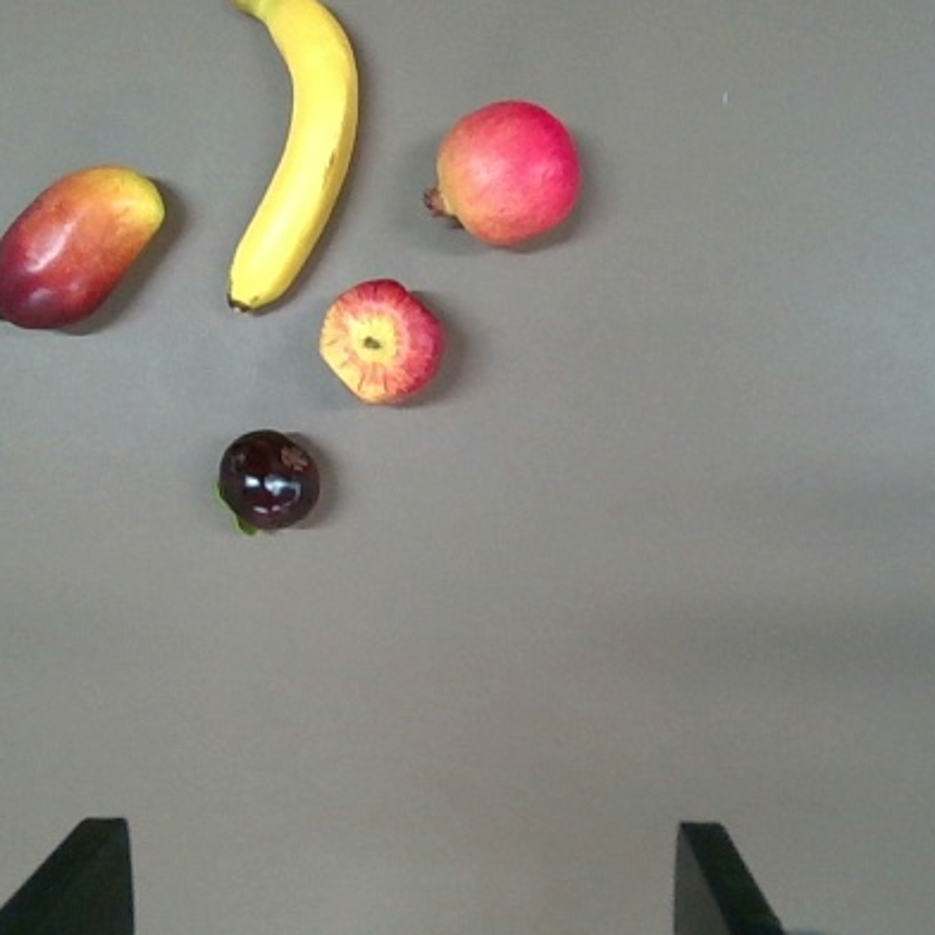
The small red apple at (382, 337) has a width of 6.8 cm.
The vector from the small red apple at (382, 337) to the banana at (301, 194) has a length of 10.1 cm.
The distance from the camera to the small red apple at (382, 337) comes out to 51.0 cm.
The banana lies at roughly 53.0 cm from the camera.
